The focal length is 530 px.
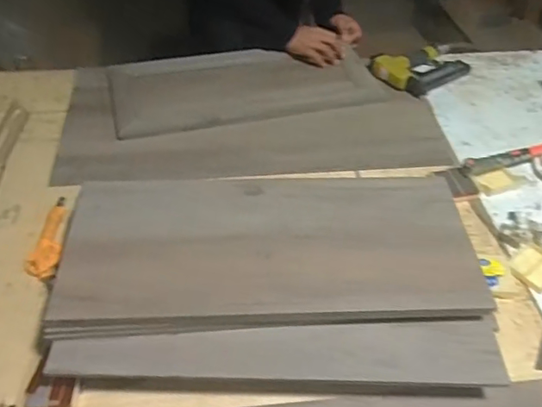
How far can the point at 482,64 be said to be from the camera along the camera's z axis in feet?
4.22

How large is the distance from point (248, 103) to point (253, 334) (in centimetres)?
55.9

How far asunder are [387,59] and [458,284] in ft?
2.03

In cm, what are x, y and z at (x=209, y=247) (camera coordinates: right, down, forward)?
(-7.9, 5.7, 68.1)

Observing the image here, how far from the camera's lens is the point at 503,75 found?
1249 millimetres

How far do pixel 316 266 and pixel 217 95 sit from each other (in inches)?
21.07

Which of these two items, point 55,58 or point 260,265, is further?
point 55,58

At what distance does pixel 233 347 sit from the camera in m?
0.66

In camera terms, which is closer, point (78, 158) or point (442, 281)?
point (442, 281)

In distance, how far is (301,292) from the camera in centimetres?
68.4

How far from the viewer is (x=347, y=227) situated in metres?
0.70

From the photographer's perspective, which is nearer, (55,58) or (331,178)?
(331,178)

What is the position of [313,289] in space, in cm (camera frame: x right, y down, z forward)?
(5.5, 11.2, 68.6)

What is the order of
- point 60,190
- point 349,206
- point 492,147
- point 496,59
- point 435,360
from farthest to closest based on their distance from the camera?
1. point 496,59
2. point 492,147
3. point 60,190
4. point 349,206
5. point 435,360

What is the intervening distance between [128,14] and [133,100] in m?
1.08

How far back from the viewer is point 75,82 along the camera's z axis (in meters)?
1.11

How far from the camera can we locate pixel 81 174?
0.93m

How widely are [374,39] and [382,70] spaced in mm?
1662

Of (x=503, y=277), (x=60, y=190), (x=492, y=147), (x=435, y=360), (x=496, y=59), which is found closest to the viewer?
(x=435, y=360)

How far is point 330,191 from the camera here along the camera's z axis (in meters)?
0.70

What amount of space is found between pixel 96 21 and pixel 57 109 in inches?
40.14

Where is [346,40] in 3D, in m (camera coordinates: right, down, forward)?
(0.185, -0.396, 1.283)

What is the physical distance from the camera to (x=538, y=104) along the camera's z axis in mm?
1147
